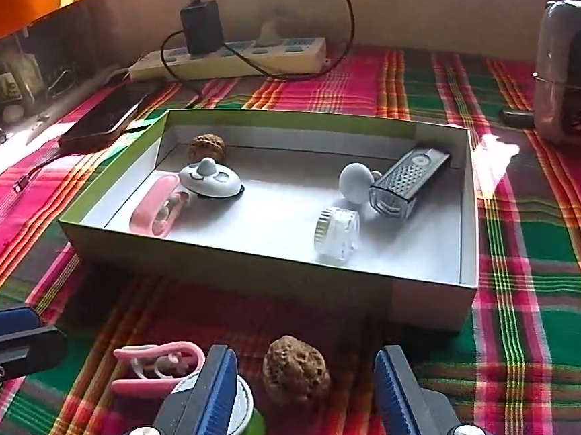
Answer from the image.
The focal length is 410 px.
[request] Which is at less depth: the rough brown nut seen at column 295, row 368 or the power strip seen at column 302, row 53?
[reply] the rough brown nut
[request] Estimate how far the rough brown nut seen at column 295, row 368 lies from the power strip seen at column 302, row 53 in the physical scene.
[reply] I get 394 mm.
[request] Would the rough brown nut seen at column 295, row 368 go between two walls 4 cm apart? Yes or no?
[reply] Yes
